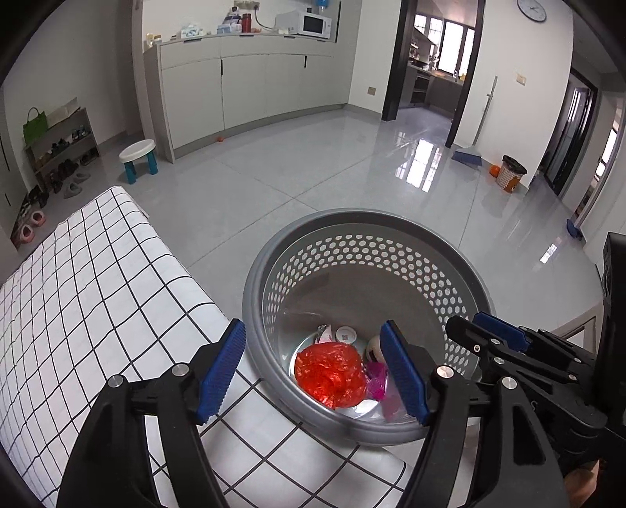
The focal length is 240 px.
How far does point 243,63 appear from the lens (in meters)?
1.171

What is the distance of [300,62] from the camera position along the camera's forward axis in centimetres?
149.5

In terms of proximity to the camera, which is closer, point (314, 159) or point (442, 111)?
point (314, 159)

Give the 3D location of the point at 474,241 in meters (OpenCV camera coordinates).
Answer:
(0.808, -0.103, 1.007)

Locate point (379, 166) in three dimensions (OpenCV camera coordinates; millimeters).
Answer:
(418, -606, 1396)

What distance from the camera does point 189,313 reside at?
0.202 m

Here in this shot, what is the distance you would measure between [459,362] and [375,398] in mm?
200

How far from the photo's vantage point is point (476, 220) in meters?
1.132

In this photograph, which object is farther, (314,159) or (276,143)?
(276,143)

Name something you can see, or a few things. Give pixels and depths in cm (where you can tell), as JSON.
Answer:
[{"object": "grey perforated basket", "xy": [368, 250], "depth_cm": 33.3}, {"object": "pink wrapper", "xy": [376, 381], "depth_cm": 36.7}, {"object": "broom", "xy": [470, 151], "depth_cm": 159.3}, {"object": "crumpled red plastic bag", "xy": [331, 373], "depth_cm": 26.1}, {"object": "small white lid", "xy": [346, 334], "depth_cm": 45.3}, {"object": "table", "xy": [98, 297]}]

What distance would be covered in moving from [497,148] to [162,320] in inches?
100.51

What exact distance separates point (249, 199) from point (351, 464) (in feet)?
3.527

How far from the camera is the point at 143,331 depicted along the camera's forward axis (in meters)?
0.183

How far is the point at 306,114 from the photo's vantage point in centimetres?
197.2

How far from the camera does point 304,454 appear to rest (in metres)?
0.134

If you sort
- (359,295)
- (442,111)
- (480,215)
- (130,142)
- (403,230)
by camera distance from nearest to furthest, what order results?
(403,230), (359,295), (480,215), (130,142), (442,111)

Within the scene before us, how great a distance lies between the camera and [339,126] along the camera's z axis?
1862 mm

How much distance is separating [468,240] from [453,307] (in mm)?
950
